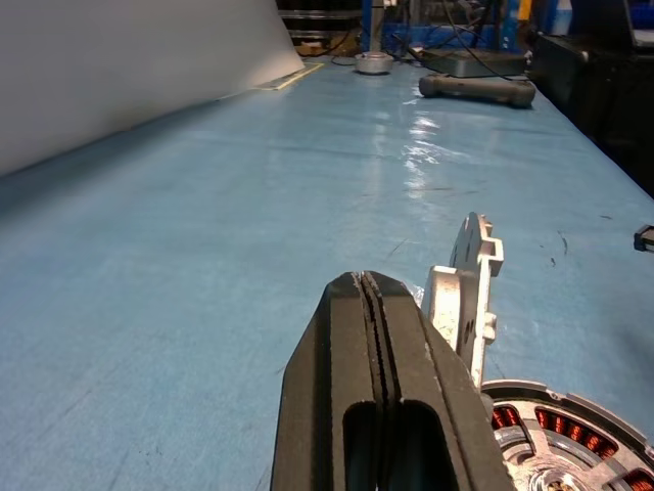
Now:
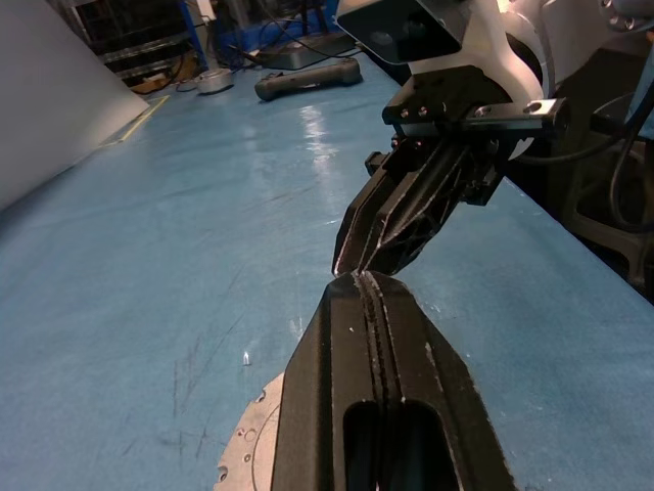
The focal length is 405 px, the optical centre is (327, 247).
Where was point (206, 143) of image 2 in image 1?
[362, 117]
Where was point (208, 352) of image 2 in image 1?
hidden
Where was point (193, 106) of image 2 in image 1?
[347, 80]
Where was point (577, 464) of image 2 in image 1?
out of view
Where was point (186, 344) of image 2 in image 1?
hidden
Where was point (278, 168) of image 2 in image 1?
[439, 162]
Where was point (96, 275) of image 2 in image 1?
[249, 199]
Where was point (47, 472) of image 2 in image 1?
[198, 358]
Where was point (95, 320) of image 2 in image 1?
[248, 238]
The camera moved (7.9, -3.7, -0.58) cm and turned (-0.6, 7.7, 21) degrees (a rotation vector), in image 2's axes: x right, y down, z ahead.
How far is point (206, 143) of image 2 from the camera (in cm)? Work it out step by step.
Same point in image 1: (362, 117)
Lens distortion: small
Without the rotation = (362, 117) rotated by (0.6, -7.7, -21) degrees = (259, 118)
Shift in x = 259 - 206 = 53 px
Pixels from centre = 259 - 327 = -68 px
Depth = (focal length × move right - pixels from centre × move ahead) / shift = (405 × 7.9 - (-68) × (-0.58)) / 53 = (3199.5 - 39.44) / 53 = 3160.06 / 53 = 59.6 cm
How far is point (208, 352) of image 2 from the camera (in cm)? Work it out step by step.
Same point in image 1: hidden, so can't triangulate
Estimated depth ≈ 25.8 cm
